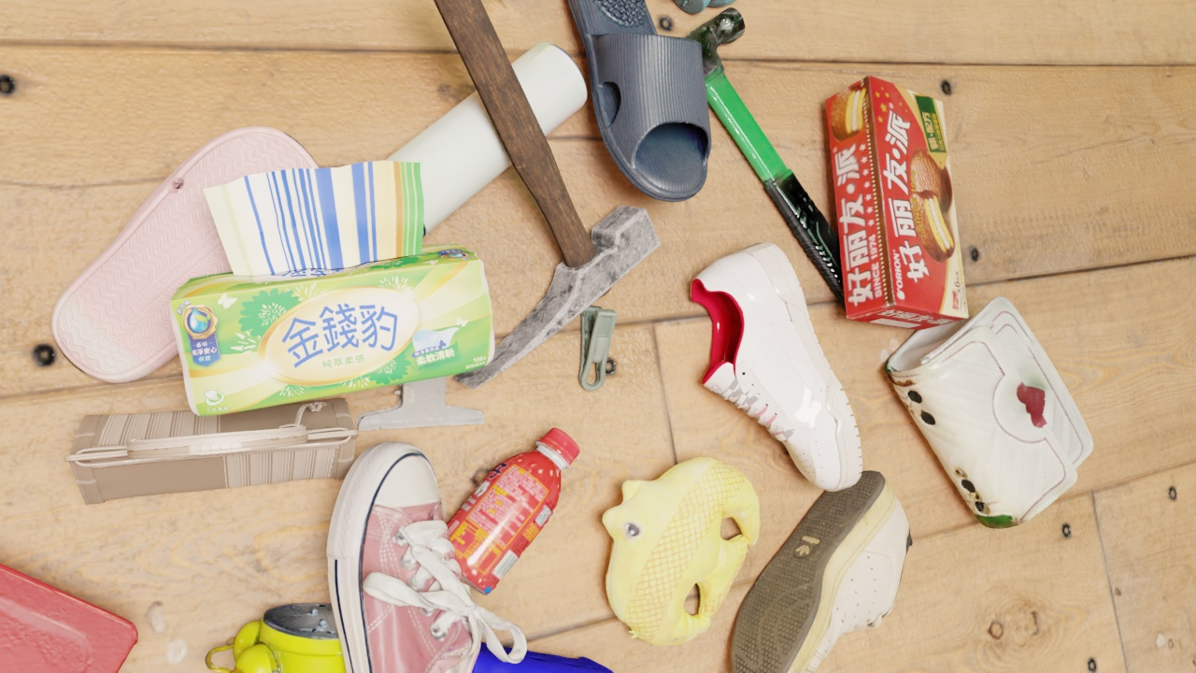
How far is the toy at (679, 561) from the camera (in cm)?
73.5
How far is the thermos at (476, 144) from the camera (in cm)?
70.1
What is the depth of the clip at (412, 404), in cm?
68.0
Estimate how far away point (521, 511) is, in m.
0.65
